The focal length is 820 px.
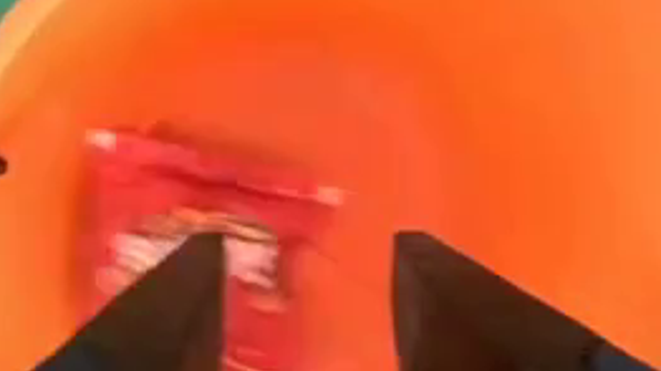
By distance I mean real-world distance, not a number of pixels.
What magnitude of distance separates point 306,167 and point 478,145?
5.6 centimetres

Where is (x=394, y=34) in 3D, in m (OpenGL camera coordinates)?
(0.018, 0.045, -0.245)

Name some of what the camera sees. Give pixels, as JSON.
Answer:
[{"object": "red packet", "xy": [261, 331]}]

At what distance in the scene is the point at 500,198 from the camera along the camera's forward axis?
26.1 cm

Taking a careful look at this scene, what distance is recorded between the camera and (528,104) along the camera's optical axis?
0.237m

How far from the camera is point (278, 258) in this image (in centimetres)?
27.6

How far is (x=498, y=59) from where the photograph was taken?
0.758 ft

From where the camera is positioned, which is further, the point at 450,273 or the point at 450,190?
the point at 450,190

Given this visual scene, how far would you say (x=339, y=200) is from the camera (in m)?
0.281

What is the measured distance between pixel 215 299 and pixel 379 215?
0.630 ft

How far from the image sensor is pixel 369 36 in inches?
9.85

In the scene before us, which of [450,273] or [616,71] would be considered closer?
[450,273]

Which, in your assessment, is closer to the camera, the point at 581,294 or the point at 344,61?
the point at 581,294

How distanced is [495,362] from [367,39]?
7.43 inches

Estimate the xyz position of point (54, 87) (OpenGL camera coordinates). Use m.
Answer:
(-0.062, 0.022, -0.177)

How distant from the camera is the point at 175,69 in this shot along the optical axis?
0.823 ft

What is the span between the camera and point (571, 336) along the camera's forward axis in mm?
78

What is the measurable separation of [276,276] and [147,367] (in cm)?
20.7
